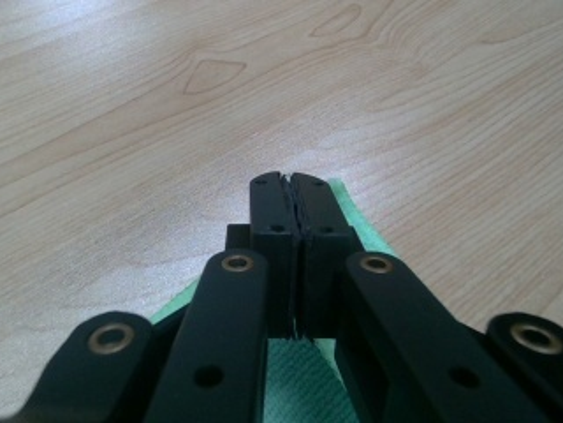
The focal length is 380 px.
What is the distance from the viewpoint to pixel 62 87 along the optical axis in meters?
0.147

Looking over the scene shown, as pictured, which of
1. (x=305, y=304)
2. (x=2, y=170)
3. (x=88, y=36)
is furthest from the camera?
(x=88, y=36)

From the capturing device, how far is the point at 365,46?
0.185m

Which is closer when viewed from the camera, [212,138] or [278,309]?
[278,309]

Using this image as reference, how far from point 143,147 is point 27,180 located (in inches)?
1.65

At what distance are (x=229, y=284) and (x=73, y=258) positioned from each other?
0.079 meters

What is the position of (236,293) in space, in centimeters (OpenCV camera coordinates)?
(-0.8, 1.5, 6.8)

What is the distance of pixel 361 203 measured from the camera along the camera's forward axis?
0.150 metres

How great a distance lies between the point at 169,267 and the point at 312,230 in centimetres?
6.3

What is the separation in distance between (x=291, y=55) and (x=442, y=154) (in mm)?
80

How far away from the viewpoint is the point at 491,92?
188 millimetres

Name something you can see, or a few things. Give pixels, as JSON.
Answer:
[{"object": "thin green towel", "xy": [301, 388]}]

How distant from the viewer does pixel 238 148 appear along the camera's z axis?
150 millimetres

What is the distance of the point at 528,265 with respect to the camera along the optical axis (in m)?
0.153

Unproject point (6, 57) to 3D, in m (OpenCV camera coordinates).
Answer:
(-0.112, -0.063, 0.148)

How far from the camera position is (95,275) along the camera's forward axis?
12.2cm

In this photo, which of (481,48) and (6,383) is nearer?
(6,383)

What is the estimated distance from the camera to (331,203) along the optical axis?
9.8 cm
